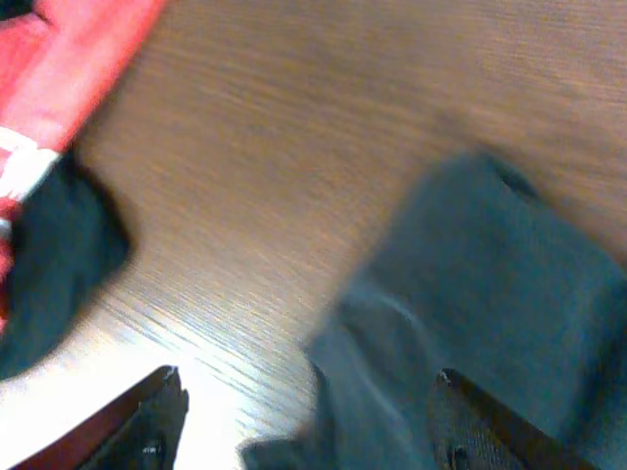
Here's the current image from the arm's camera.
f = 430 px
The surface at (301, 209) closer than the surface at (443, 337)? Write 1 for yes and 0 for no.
0

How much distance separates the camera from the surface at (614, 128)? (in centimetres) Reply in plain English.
17.7 cm from the camera.

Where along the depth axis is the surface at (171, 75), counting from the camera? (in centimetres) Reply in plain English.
29.3 cm or so.

